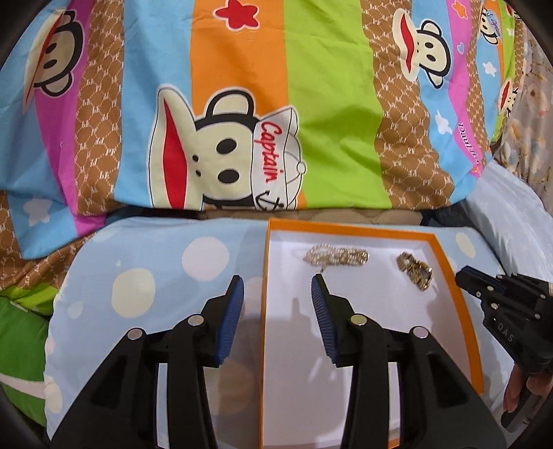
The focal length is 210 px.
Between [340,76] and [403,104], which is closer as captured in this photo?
[340,76]

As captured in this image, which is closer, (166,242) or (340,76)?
(166,242)

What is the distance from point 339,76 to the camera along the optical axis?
24.7cm

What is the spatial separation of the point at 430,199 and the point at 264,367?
14.41 inches

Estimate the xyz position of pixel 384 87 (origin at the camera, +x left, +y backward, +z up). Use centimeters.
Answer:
(-18.2, -26.9, 23.2)

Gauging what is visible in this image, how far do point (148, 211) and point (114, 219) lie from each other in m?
0.073

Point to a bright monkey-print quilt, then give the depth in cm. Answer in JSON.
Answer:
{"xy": [311, 121], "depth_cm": 26.5}

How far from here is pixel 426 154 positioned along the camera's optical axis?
0.298 m

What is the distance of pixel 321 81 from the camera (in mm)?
246

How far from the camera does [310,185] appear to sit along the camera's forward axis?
29.3 cm

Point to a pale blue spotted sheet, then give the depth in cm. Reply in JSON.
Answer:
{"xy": [156, 276], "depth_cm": 17.5}

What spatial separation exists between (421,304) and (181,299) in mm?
239

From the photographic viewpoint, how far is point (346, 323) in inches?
3.05

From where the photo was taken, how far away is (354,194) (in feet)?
0.998

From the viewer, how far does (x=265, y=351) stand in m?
0.142

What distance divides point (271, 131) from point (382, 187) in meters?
0.200

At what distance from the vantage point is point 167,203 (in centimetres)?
25.4

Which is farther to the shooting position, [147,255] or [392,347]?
[147,255]

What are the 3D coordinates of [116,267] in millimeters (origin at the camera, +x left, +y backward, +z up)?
(167, -174, -45)
